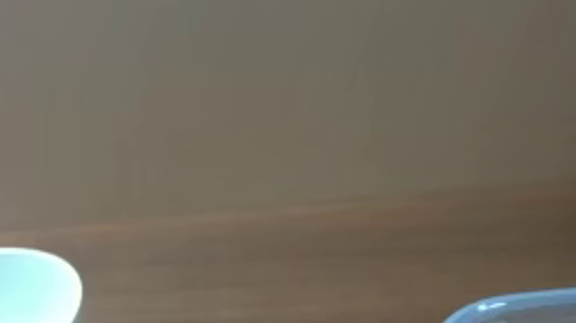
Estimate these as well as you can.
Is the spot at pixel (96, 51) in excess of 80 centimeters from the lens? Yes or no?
no
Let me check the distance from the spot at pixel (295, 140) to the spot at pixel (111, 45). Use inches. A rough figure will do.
7 inches
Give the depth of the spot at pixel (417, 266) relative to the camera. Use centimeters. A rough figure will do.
51 centimeters
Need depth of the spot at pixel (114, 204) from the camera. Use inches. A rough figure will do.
26 inches
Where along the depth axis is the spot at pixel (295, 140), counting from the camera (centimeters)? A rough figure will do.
62 centimeters
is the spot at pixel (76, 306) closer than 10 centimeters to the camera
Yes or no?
no
